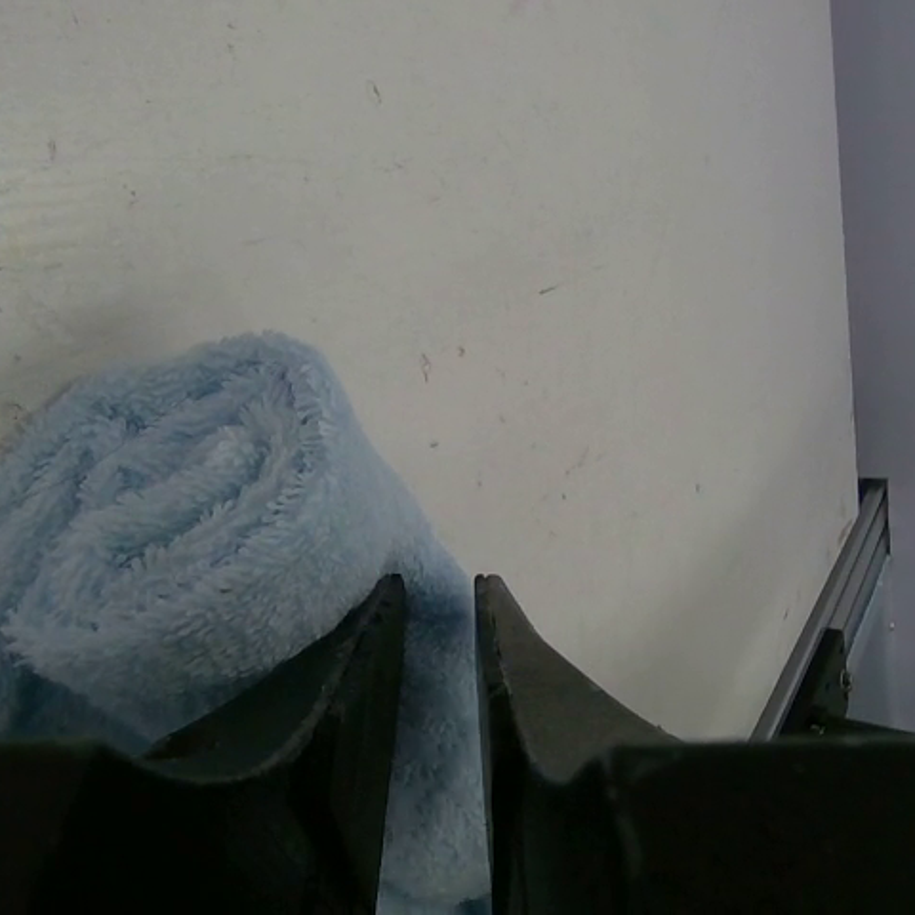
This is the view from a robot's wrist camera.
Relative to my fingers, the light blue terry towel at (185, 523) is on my left.
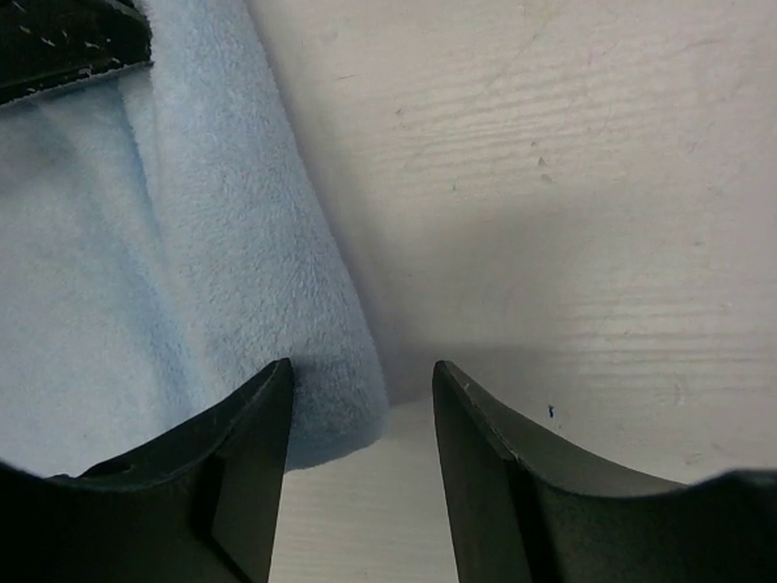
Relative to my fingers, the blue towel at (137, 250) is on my left.
